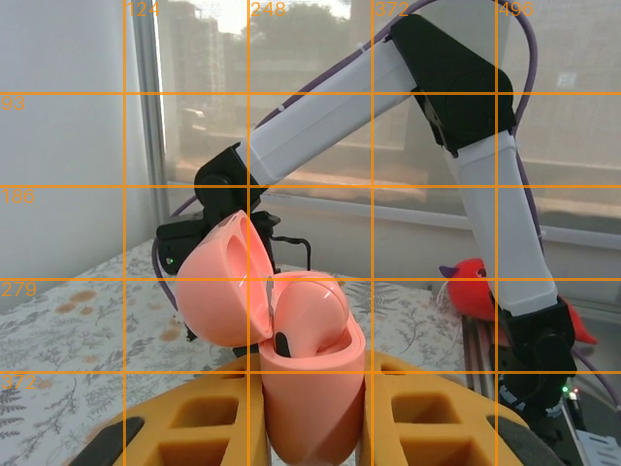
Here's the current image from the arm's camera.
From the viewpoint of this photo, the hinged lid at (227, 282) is 2.6 in away.
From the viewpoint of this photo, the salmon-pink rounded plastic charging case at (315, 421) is 2.7 in away.
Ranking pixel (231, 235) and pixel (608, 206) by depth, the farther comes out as pixel (608, 206).
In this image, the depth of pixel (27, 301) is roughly 25.1 in.
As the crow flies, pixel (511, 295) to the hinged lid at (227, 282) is 16.2 in.
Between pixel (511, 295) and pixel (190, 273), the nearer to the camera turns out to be pixel (190, 273).
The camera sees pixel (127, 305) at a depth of 25.3 in.
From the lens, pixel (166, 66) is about 33.3 in away.
